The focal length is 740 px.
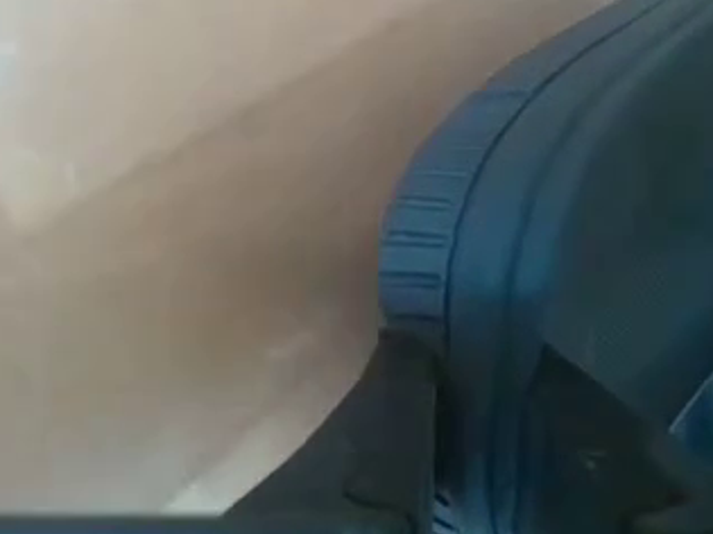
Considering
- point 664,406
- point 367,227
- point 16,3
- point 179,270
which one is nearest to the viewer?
point 16,3

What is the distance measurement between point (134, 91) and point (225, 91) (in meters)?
0.015

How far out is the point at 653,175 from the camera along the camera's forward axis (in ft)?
0.507

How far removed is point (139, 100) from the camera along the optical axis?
0.315 feet

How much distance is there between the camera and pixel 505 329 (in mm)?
93

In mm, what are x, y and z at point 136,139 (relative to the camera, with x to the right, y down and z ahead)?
(-29, -17, 97)

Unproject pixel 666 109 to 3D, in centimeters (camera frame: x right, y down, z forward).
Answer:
(6.6, -3.3, 15.3)

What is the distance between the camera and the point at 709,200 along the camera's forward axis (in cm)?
17.4

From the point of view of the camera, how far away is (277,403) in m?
0.128

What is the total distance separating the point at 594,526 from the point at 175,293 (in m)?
0.066

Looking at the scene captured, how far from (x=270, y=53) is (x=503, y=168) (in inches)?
1.54

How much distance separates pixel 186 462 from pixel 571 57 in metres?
0.088

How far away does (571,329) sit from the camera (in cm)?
14.5

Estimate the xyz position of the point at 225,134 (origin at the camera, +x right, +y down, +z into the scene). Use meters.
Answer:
(-0.019, -0.019, 0.107)

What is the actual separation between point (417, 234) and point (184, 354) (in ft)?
0.129

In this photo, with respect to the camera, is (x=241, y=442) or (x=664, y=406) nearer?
(x=241, y=442)

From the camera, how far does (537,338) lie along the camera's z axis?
0.093 meters

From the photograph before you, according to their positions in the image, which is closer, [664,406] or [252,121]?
[252,121]

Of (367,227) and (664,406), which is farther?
(664,406)

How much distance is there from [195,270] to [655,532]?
0.241 ft

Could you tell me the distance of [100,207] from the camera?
3.76 inches

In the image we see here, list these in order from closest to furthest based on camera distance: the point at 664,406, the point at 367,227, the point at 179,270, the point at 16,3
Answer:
the point at 16,3, the point at 179,270, the point at 367,227, the point at 664,406

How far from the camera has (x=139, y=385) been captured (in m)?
0.106
